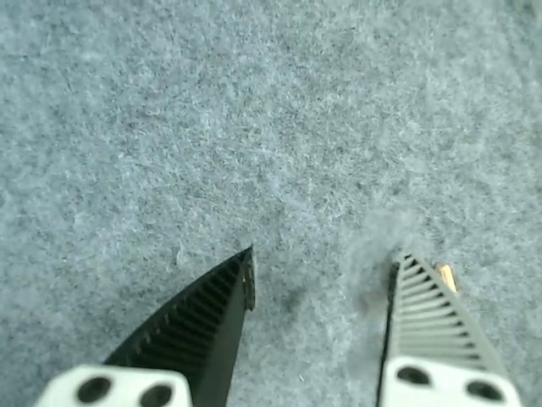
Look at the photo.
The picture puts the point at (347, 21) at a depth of 14 centimeters.
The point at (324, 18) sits 14 centimeters from the camera.
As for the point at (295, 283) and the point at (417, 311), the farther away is the point at (295, 283).
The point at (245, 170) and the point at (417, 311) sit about 8 centimeters from each other.
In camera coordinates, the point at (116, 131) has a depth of 14 centimeters.
